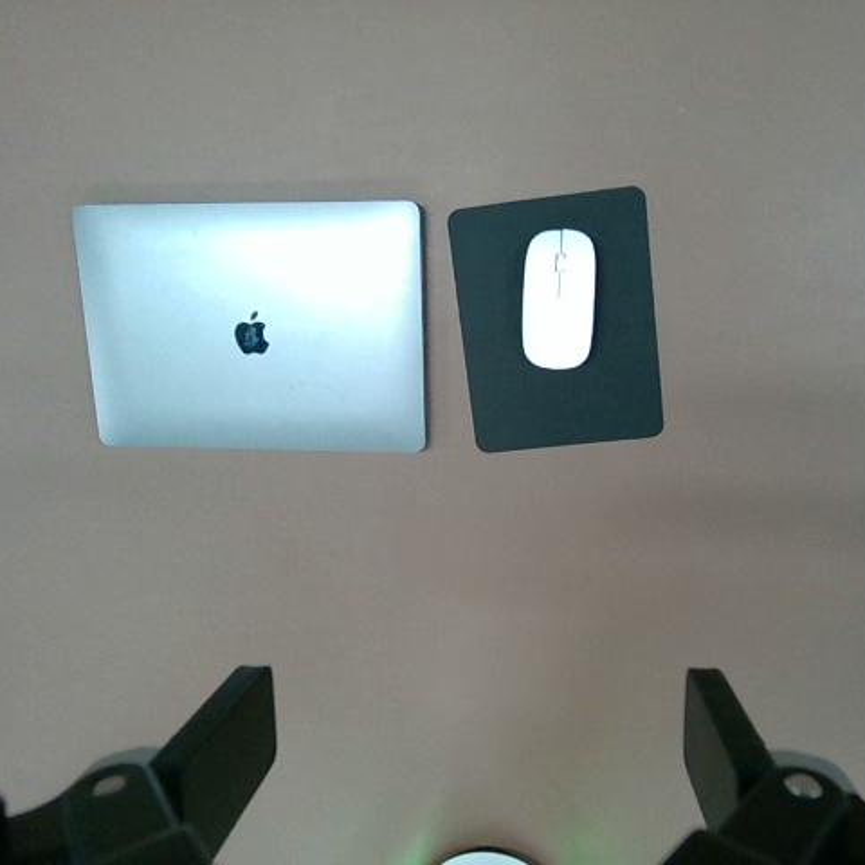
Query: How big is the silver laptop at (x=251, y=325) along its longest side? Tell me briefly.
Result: Probably 0.302 m.
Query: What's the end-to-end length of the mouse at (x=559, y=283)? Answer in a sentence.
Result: It's about 0.115 m long.
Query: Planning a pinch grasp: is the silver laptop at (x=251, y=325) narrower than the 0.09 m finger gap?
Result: no
